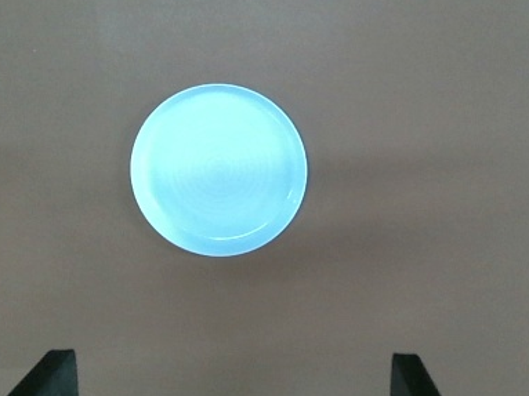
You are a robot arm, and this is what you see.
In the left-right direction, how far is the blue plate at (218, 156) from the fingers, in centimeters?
left by 4.6
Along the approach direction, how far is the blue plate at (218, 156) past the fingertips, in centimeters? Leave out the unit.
41.8
